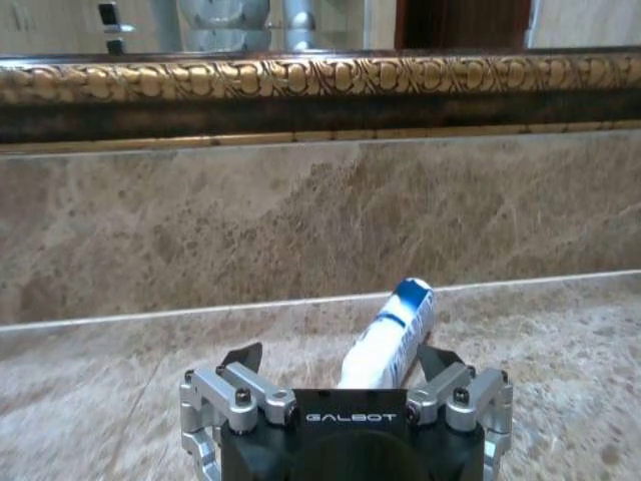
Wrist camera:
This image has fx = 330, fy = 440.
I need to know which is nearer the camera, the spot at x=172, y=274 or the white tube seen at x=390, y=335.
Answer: white tube seen at x=390, y=335
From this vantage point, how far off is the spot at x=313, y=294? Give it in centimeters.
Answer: 32.9
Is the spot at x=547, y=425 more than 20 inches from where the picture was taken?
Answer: no
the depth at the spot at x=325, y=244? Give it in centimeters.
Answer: 31.9
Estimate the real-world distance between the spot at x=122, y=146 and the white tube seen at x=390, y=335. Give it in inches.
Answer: 9.9
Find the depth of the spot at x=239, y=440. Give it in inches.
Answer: 4.5
